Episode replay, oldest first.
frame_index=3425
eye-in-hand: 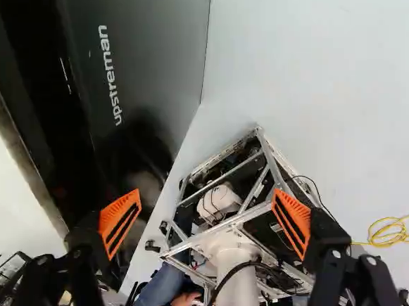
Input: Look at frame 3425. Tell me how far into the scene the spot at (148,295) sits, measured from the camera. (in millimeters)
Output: 791 millimetres
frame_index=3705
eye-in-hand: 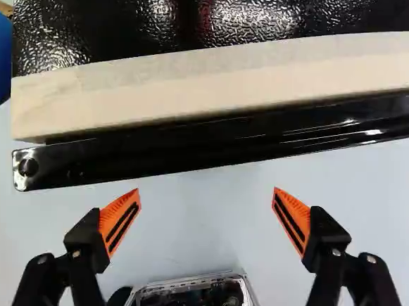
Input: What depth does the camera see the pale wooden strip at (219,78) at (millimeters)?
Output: 130 millimetres
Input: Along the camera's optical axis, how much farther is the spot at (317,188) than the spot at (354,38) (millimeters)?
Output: 766 millimetres
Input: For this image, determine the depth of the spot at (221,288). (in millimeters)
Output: 778 millimetres
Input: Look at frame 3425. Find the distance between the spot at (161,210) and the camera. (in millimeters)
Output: 1345 millimetres
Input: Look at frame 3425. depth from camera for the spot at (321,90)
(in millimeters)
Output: 773 millimetres
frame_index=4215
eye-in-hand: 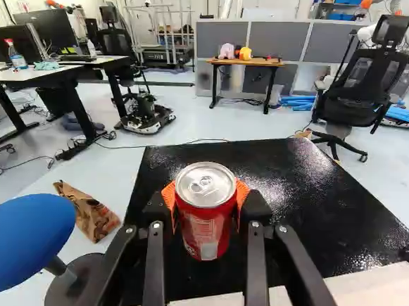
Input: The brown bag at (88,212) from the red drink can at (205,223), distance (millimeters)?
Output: 1031 millimetres
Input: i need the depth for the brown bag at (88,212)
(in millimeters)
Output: 911 millimetres
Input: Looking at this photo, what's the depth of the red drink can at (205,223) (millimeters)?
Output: 146 millimetres
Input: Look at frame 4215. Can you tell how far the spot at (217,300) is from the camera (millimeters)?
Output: 191 millimetres
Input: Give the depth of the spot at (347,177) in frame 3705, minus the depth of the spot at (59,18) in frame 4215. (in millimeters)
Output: -588 millimetres
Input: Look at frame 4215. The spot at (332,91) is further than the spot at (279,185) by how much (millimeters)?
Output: 1162 millimetres
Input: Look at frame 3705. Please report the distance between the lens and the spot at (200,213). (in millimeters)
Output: 887 millimetres
